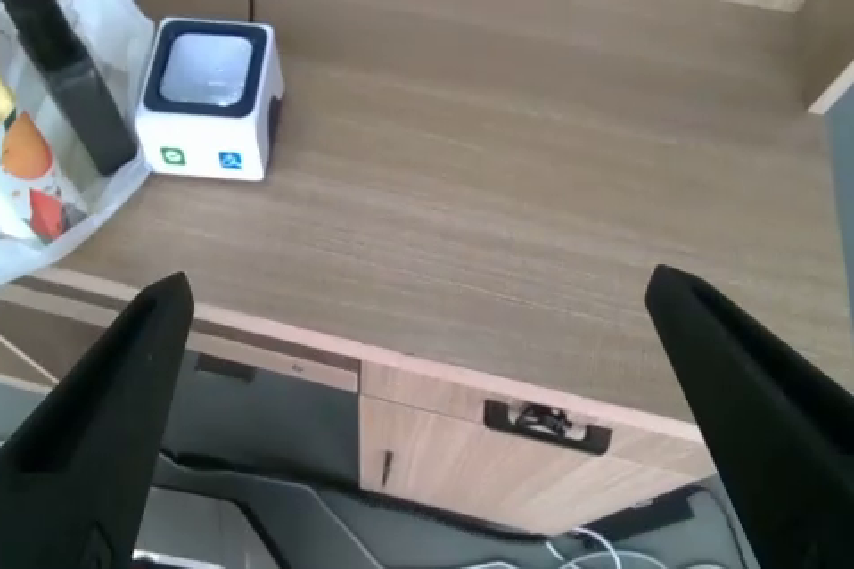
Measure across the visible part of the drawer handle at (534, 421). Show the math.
Real size ≈ 10.9 cm
Edge pixels: (483, 409), (608, 440)
Size in pixels = √((608 − 483)² + (440 − 409)²) = 129 px
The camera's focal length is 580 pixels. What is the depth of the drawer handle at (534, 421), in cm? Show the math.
Depth = focal length × real size ÷ size in pixels = 580 × 10.9 ÷ 129 = 49.0 cm
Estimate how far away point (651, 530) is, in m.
1.100
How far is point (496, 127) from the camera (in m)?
0.518
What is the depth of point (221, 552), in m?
0.924
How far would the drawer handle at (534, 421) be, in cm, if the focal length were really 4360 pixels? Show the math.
Depth = focal length × real size ÷ size in pixels = 4360 × 10.9 ÷ 129 = 368.4 cm
